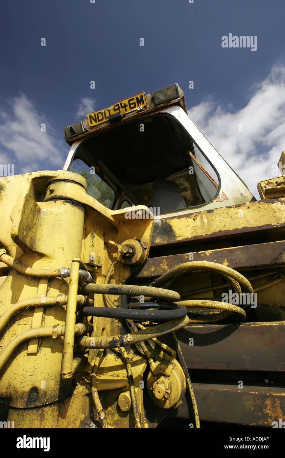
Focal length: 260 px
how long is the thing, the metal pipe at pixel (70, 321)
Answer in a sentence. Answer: Taking its longest dimension, the metal pipe at pixel (70, 321) measures about 432 mm.
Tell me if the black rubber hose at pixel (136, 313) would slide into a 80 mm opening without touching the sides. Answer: Yes
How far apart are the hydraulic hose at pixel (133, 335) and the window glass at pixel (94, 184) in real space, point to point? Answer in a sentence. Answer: Between the hydraulic hose at pixel (133, 335) and the window glass at pixel (94, 184), the distance is 2001 mm.
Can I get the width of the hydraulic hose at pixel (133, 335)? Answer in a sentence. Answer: The breadth of the hydraulic hose at pixel (133, 335) is about 42 mm.
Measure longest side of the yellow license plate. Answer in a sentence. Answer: Based on the photo, the length of the yellow license plate is estimated at 458 mm.
